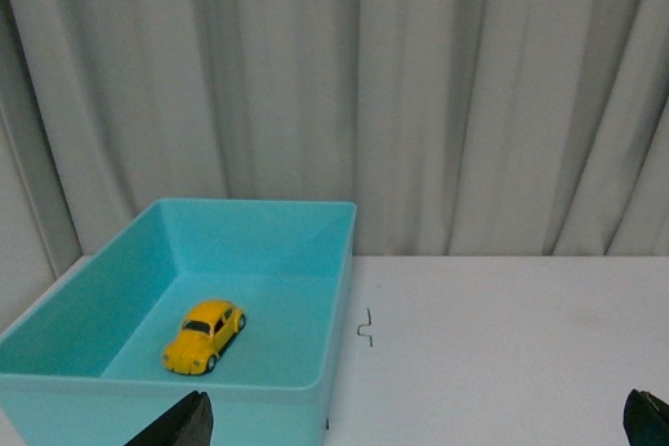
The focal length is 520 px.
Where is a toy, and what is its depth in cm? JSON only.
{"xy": [212, 325], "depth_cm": 48.0}
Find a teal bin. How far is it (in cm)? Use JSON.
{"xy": [94, 356], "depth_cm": 48.2}
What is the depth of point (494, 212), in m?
0.625
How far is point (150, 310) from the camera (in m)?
0.575
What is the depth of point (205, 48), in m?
0.524
